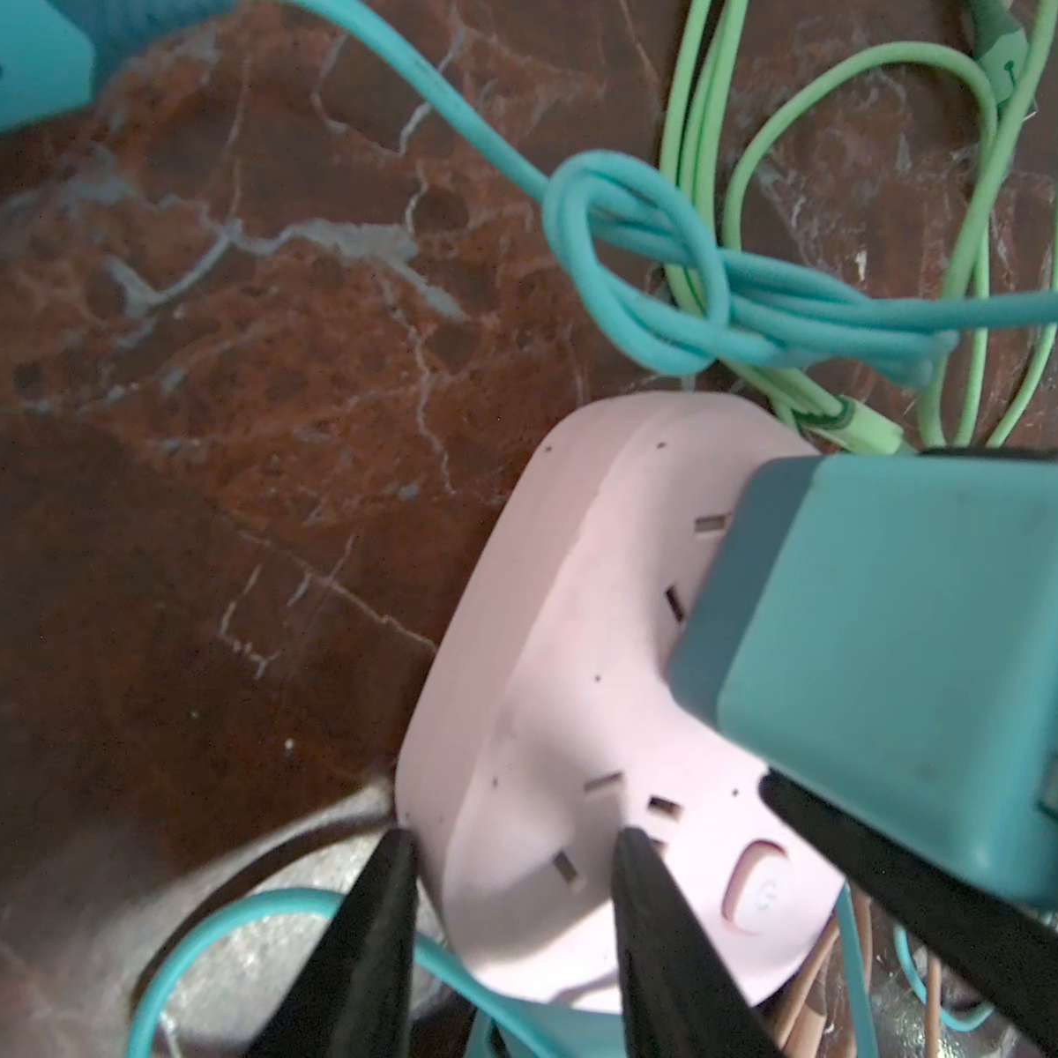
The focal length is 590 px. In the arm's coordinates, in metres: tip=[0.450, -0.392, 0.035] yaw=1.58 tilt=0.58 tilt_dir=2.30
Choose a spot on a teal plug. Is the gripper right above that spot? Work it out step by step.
Teal plug: at (936, 659)
Spot straight below the gripper: (510, 869)
Error right in the image: about 0.026 m
Error up in the image: about 0.041 m
Image right, in the arm's axes = (cos(yaw), sin(yaw)) = (cos(1.58), sin(1.58)) = (-0.009, 1.000)
Image up, in the arm's axes = (-sin(yaw), cos(yaw)) = (-1.000, -0.009)
Move = error right * image right + error up * image up = 0.026 * (-0.009, 1.000) + 0.041 * (-1.000, -0.009) = (-0.041, 0.026) m
New position = tip + move = (0.450, -0.392) + (-0.041, 0.026) = (0.409, -0.366) m
Length of the move = sqrt((-0.041)^2 + 0.026^2) = 0.049 m
Lined up (within 0.02 m)? 0.049 >= 0.02, so no
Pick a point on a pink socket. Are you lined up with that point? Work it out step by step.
Pink socket: at (553, 697)
Spot straight below the gripper: (510, 869)
Error right in the image: about 0.004 m
Error up in the image: about 0.028 m
Image right, in the arm's axes = (cos(yaw), sin(yaw)) = (cos(1.58), sin(1.58)) = (-0.009, 1.000)
Image up, in the arm's axes = (-sin(yaw), cos(yaw)) = (-1.000, -0.009)
Move = error right * image right + error up * image up = 0.004 * (-0.009, 1.000) + 0.028 * (-1.000, -0.009) = (-0.028, 0.004) m
New position = tip + move = (0.450, -0.392) + (-0.028, 0.004) = (0.422, -0.388) m
Length of the move = sqrt((-0.028)^2 + 0.004^2) = 0.028 m
Lined up (within 0.02 m)? 0.028 >= 0.02, so no
